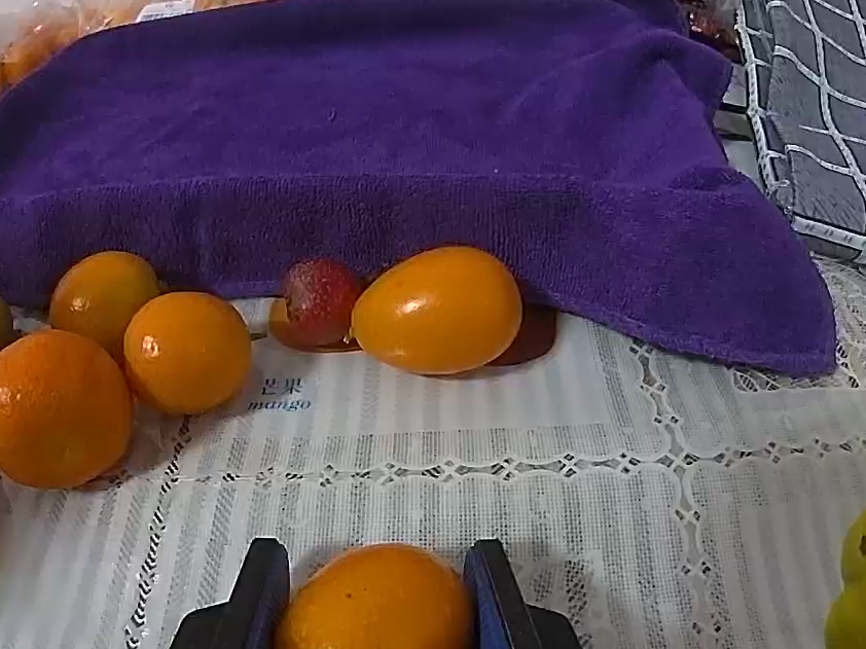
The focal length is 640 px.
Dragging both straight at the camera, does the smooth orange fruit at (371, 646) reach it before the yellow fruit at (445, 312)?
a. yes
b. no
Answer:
a.
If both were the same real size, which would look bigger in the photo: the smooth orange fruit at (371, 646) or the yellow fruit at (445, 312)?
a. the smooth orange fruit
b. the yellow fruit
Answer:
a.
